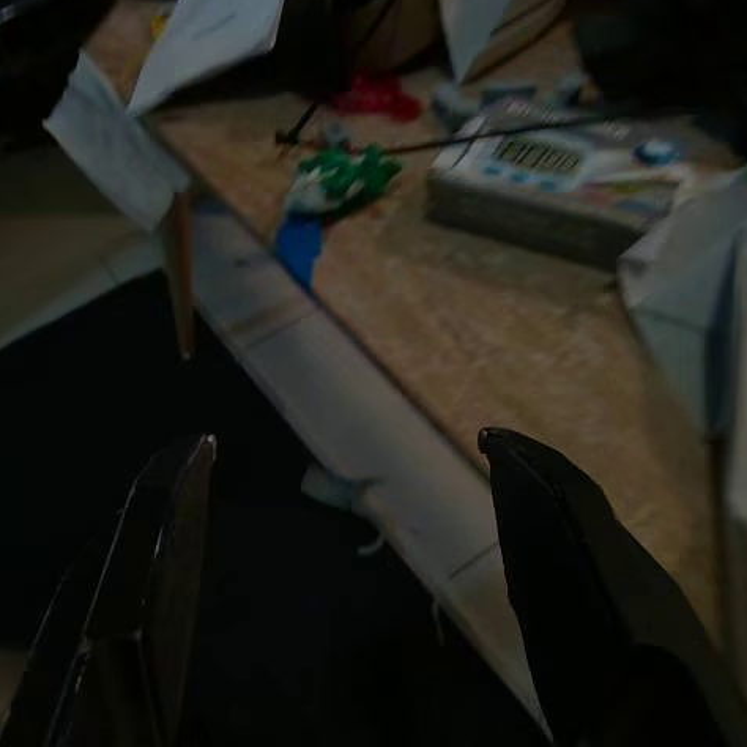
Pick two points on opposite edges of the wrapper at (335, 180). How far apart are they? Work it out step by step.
Actual size ≈ 4.0 cm
Opposite edges: (293, 180), (391, 180)
Size in the image = 391 - 293 = 98 px
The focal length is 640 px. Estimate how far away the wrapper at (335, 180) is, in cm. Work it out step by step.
Distance from the camera = focal length · actual size / size in the image = 640 · 4.0 / 98 = 26.1 cm
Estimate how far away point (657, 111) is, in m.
0.252
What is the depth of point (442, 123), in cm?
28.8
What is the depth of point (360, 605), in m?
0.832
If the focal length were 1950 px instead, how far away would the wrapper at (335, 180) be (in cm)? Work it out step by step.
Distance from the camera = focal length · actual size / size in the image = 1950 · 4.0 / 98 = 79.6 cm
